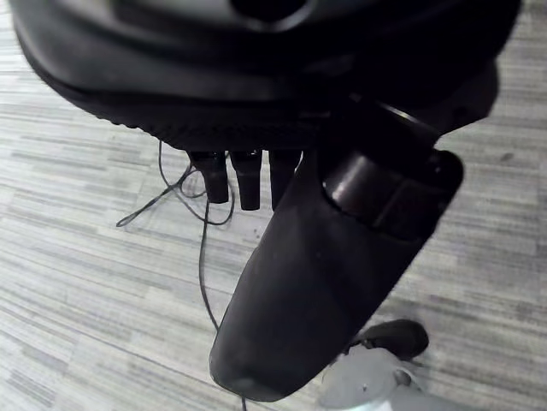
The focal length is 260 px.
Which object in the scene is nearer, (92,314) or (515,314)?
(515,314)

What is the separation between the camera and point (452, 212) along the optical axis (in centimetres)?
54.8

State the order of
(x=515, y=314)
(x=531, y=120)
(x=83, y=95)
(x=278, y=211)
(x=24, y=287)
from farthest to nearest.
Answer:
(x=24, y=287) > (x=531, y=120) > (x=515, y=314) > (x=278, y=211) > (x=83, y=95)

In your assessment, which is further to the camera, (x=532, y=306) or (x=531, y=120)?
(x=531, y=120)

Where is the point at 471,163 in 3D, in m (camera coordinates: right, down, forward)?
(0.419, -0.121, 0.581)

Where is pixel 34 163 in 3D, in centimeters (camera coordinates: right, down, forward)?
(-93.1, -19.8, 93.5)

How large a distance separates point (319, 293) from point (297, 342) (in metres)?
0.03

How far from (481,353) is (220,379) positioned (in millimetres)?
523

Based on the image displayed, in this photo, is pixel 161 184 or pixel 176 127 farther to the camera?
pixel 161 184

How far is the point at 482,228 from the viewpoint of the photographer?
52.8 cm

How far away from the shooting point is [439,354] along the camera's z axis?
464 millimetres

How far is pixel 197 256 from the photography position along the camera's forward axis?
0.69 meters

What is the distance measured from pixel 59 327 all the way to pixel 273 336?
91.9cm

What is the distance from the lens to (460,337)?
46.8 cm

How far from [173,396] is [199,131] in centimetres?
73.1

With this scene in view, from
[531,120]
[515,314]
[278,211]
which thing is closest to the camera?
[278,211]

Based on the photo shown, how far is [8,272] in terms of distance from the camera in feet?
2.63

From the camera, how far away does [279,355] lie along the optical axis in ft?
0.32

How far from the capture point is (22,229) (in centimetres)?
84.8

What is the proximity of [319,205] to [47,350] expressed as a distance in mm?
990

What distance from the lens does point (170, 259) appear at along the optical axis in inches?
27.82

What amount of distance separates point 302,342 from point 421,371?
0.50 m

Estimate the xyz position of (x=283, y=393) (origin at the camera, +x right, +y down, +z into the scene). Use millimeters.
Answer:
(-1, 79, 115)
